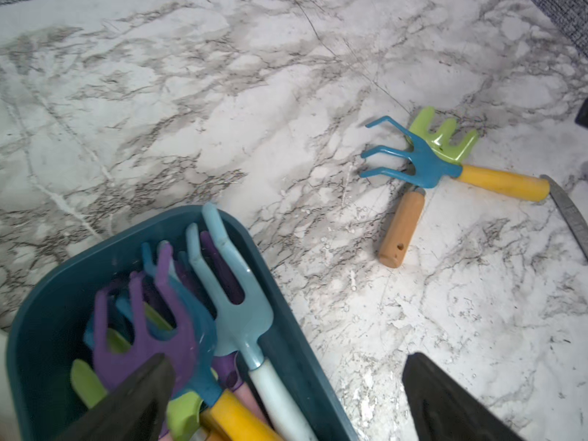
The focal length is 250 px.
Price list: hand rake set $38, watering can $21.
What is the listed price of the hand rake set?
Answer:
The hand rake set is listed at $38.
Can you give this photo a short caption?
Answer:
Colourful toy-sized garden tools lie in a dark teal bin and on the surface beside it.
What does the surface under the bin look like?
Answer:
It is a white and grey surface with a marble-like pattern.
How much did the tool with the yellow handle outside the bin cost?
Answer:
I can't tell what it cost from this photo.
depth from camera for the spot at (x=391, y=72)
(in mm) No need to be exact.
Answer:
331
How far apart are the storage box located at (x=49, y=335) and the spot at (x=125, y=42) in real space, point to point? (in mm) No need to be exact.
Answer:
307
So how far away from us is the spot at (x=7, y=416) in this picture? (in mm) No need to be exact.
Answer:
177
